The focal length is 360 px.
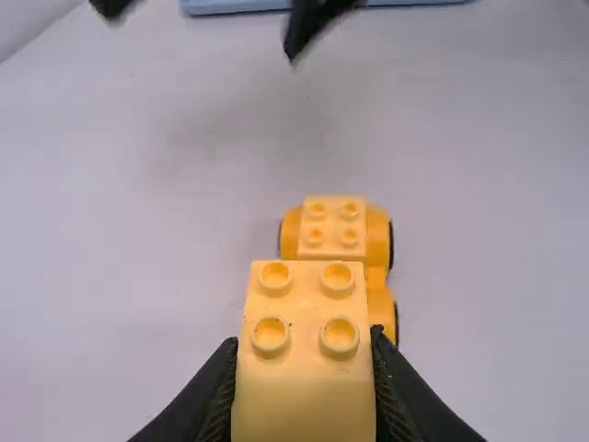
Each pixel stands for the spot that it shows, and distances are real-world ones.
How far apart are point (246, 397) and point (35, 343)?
0.578ft

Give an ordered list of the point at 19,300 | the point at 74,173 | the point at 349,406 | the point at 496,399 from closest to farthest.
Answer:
the point at 349,406 → the point at 496,399 → the point at 19,300 → the point at 74,173

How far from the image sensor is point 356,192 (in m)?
0.24

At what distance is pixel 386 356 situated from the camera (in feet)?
0.26

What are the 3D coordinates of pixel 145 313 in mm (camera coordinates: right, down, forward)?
(-87, 49, 198)

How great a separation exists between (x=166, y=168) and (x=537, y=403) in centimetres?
26.6

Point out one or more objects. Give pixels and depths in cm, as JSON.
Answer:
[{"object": "car", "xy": [378, 241], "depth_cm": 16.6}]

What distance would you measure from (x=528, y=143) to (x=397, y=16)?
24.1cm

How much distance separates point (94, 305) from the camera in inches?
8.02

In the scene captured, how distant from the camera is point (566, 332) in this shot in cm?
17.0

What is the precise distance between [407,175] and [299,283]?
173mm

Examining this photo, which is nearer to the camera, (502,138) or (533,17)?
(502,138)

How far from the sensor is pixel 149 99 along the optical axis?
34.1 centimetres

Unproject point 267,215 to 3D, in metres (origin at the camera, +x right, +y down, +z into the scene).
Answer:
(-0.023, -0.006, 0.234)

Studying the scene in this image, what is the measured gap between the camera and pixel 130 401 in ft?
0.55

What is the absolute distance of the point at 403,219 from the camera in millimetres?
222

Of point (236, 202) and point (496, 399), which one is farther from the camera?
point (236, 202)

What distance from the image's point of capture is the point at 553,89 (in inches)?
11.48
